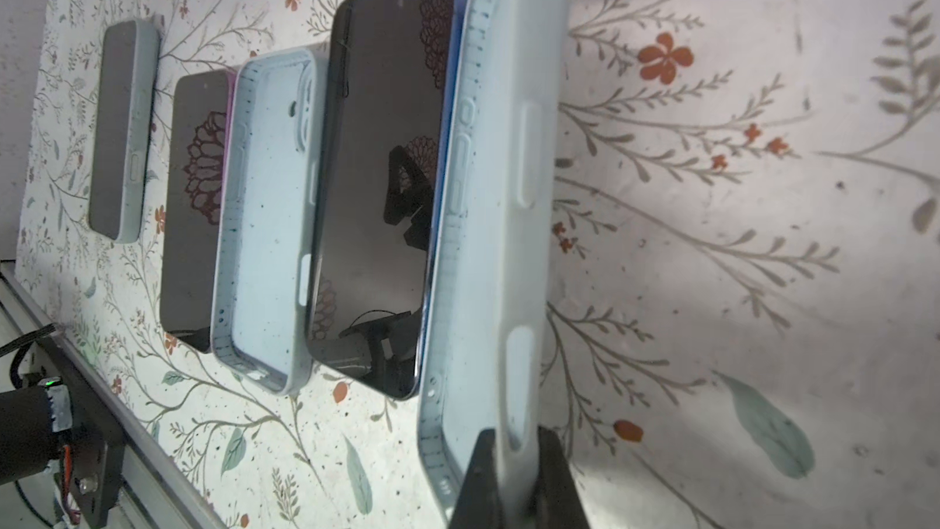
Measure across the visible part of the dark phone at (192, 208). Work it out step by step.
Physical size ~ 14.4 cm
Edge pixels: (181, 339), (205, 72)
Size in pixels = sqrt((205 - 181)**2 + (339 - 72)**2) = 268 px
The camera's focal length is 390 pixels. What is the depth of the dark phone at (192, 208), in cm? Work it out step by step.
Depth = focal length * physical size / size in pixels = 390 * 14.4 / 268 = 21.0 cm
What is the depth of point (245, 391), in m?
0.208
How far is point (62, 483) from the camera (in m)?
0.299
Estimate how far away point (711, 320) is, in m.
0.104
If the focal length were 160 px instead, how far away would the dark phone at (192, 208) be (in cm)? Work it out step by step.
Depth = focal length * physical size / size in pixels = 160 * 14.4 / 268 = 8.6 cm
